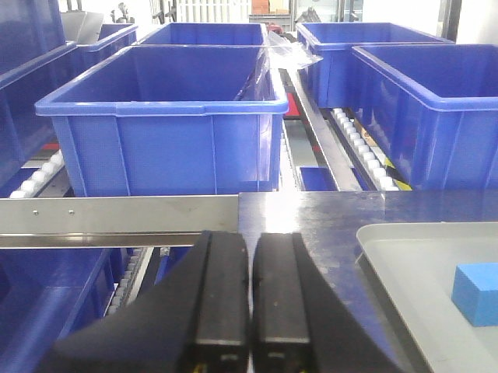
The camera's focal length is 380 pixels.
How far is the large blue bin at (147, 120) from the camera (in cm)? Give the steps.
Actual span ≈ 31.7 cm
Endpoints: (53, 122), (281, 118)
Span in pixels = √((281 − 53)² + (122 − 118)²) = 228 px
Distance from the camera = focal length × actual span ÷ span in pixels = 380 × 31.7 ÷ 228 = 52.8 cm
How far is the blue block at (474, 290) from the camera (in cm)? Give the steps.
Actual span ≈ 4.9 cm
Endpoints: (474, 263), (474, 326)
Span in pixels = 326 − 263 = 63 px
Distance from the camera = focal length × actual span ÷ span in pixels = 380 × 4.9 ÷ 63 = 29.6 cm
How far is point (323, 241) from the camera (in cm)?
43.1
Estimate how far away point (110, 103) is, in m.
0.524
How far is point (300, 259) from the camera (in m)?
0.104
